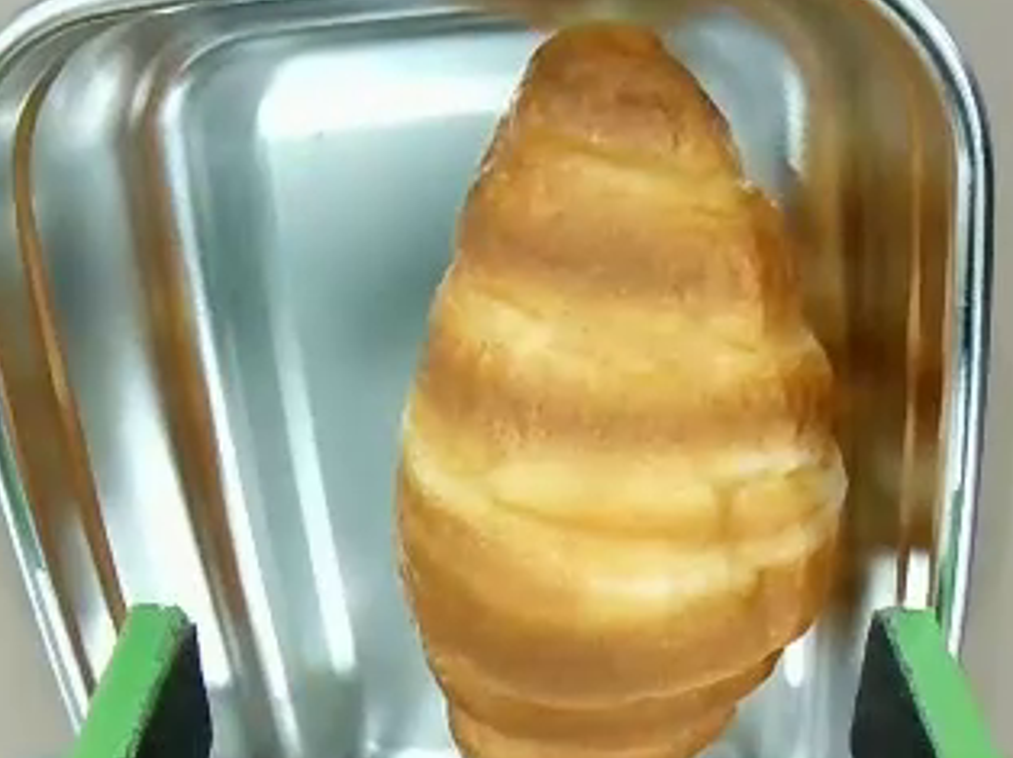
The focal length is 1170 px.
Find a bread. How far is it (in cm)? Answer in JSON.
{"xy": [621, 446], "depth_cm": 15.1}
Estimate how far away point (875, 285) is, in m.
0.167
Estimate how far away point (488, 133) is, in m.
0.179
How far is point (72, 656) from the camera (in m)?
0.157
